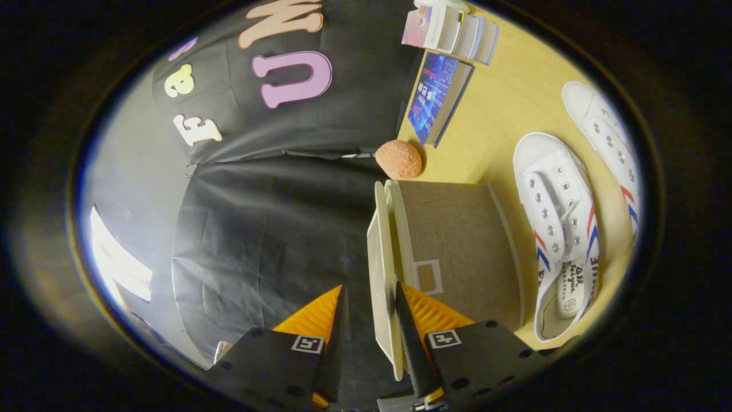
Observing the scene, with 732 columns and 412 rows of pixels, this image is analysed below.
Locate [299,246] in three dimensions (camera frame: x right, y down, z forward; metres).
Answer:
(-0.300, 0.160, 0.738)

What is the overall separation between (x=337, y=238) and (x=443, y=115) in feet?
2.094

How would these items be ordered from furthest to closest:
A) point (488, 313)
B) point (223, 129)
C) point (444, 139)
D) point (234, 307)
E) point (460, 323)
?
point (223, 129)
point (234, 307)
point (444, 139)
point (488, 313)
point (460, 323)

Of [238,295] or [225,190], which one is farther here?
[225,190]

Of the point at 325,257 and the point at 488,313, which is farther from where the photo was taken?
the point at 325,257

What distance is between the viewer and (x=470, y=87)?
25.1 centimetres

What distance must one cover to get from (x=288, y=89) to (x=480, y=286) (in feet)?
3.171

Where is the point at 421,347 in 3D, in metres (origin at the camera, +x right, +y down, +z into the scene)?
(0.023, 0.072, 0.063)

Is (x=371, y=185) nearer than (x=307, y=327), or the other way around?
(x=307, y=327)

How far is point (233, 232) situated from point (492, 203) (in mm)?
999

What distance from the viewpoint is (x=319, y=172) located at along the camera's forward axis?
90.4 cm

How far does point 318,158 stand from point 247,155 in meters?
0.467

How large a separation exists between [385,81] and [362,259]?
0.867 meters

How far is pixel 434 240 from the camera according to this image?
19.4 centimetres

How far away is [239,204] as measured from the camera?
31.77 inches

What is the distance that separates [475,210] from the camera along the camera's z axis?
22.6cm

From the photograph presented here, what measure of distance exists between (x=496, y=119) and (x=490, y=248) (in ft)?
0.771

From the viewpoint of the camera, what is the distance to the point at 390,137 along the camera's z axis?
88.7 cm

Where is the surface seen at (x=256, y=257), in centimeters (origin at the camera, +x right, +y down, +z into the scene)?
(-50.2, 22.2, 69.5)

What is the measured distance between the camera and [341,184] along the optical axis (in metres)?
0.897

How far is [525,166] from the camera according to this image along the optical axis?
0.138m

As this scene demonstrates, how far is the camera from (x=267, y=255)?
0.706 m

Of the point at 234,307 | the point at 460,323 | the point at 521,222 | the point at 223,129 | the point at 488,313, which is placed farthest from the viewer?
the point at 223,129
